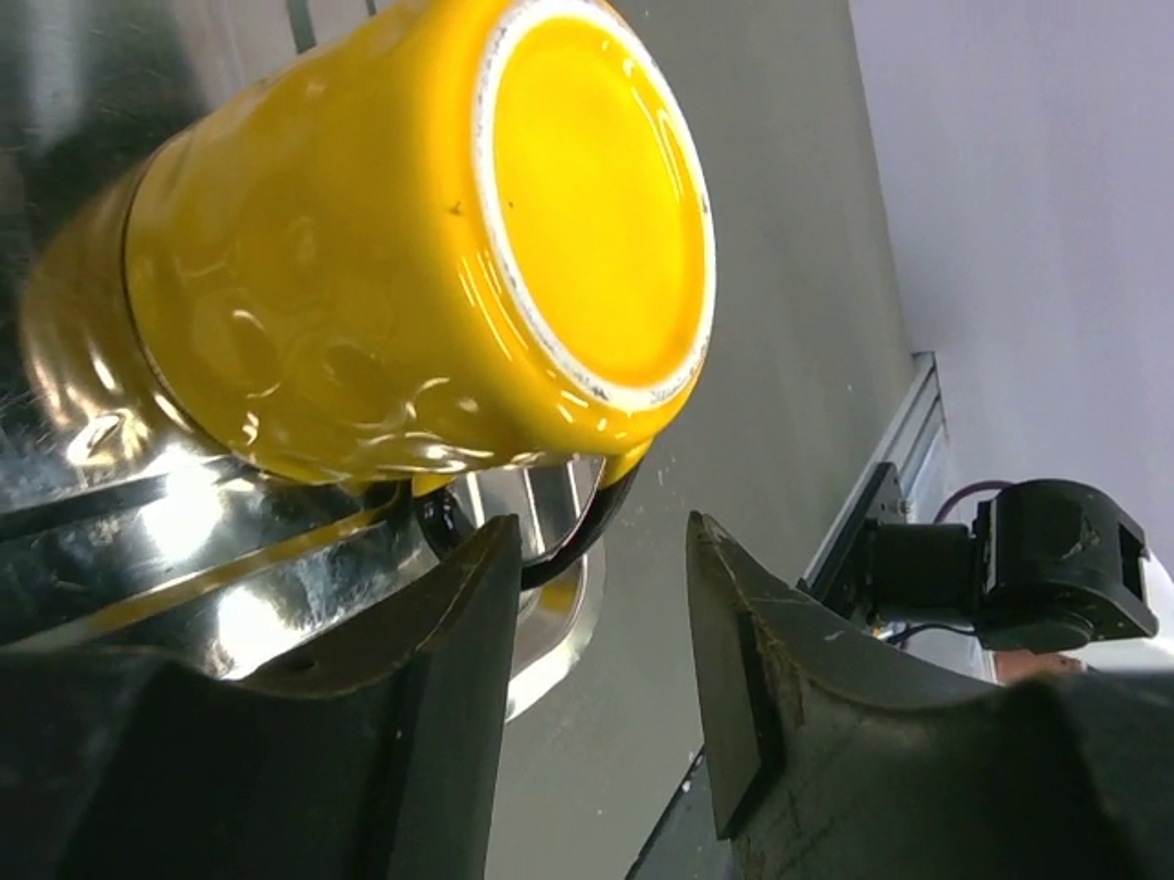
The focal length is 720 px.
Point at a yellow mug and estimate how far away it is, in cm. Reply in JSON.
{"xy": [422, 264], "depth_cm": 9.5}
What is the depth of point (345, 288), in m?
0.102
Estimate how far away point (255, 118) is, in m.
0.110
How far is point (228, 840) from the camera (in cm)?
4.2
